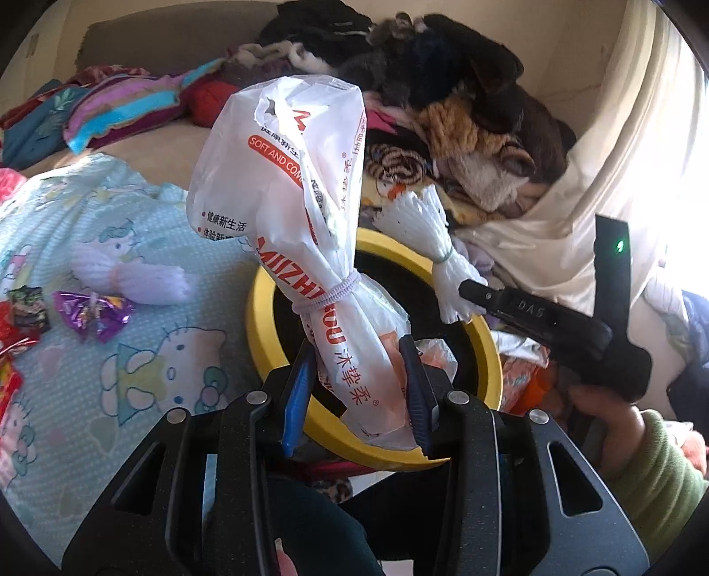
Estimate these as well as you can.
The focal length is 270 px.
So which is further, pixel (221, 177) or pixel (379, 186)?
Pixel (379, 186)
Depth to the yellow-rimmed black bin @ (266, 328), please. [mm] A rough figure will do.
Approx. 181 mm
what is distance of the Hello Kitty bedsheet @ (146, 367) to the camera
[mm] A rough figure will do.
Approx. 159 mm
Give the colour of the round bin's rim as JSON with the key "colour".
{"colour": "yellow"}
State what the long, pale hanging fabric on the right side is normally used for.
Covering a window
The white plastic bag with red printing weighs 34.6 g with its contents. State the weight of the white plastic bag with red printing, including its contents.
The bag and its contents weigh 34.6 g.
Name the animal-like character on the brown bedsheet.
Hello Kitty, but the sheet is light blue.
